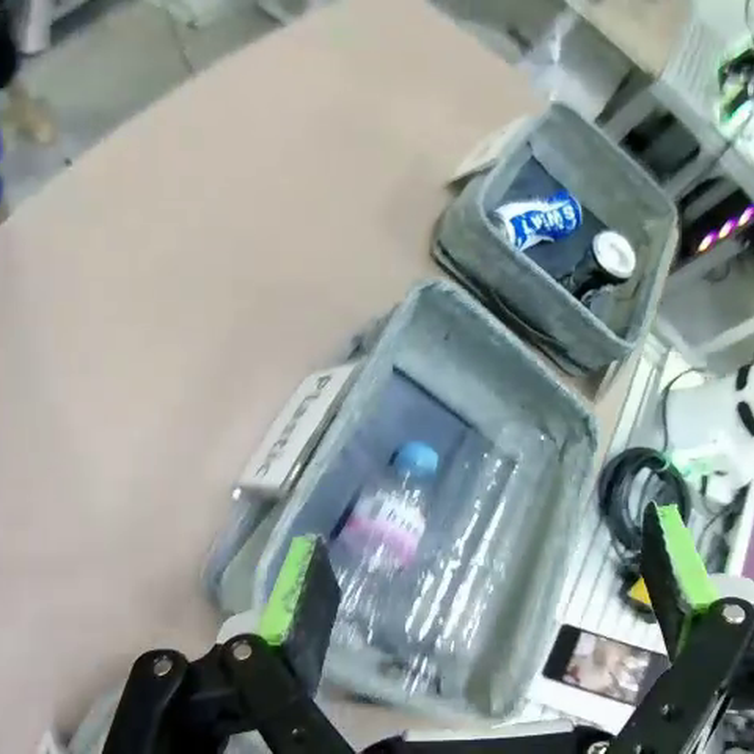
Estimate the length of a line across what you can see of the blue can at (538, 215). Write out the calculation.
True size ~ 4.7 cm
Opposite edges: (534, 200), (546, 241)
Size in the image = sqrt((546 - 534)**2 + (241 - 200)**2) = 43 px
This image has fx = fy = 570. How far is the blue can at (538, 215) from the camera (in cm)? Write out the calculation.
Distance from the camera = focal length * true size / size in the image = 570 * 4.7 / 43 = 62.3 cm
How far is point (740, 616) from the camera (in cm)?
9.0
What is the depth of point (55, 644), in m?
0.296
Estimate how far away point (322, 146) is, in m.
0.543
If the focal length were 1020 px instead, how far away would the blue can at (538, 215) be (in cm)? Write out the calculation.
Distance from the camera = focal length * true size / size in the image = 1020 * 4.7 / 43 = 111.5 cm
